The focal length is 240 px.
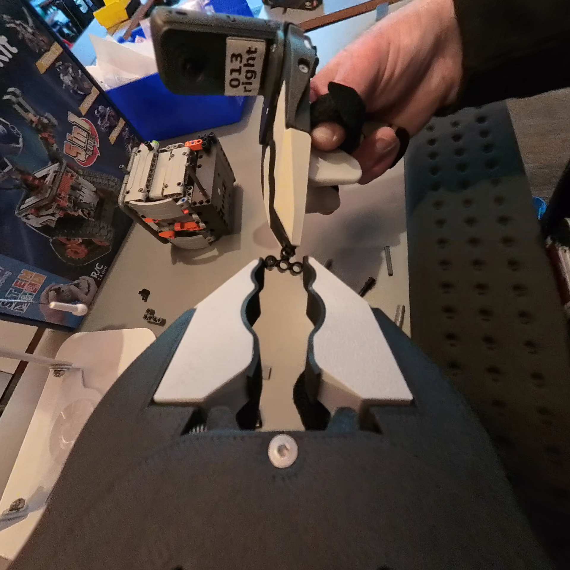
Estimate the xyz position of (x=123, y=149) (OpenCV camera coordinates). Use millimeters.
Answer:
(-250, -209, 370)

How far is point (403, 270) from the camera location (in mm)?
237

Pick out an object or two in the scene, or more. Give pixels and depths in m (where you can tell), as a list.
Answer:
- grey table [215,277]: 0.304 m
- printed box [46,185]: 0.288 m
- short black holed beam [283,266]
- blue bin [172,104]: 0.404 m

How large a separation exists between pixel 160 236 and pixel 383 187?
289 mm

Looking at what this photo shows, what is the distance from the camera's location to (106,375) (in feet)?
0.952

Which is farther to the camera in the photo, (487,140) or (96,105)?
(96,105)

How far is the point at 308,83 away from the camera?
14.2 cm

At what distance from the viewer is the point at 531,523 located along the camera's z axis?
13.7 cm

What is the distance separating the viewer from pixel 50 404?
11.69 inches

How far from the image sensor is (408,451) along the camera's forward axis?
4.9cm

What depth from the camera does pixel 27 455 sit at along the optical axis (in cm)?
27.6

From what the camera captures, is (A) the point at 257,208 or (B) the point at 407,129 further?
(A) the point at 257,208

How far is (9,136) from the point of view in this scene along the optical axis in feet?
0.840

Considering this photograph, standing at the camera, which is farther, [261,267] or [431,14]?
[431,14]

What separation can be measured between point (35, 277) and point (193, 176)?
0.235m

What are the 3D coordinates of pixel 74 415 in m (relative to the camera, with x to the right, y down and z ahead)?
(-0.238, 0.147, 0.270)

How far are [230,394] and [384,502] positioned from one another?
0.138 ft

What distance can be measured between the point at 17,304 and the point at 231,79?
338mm
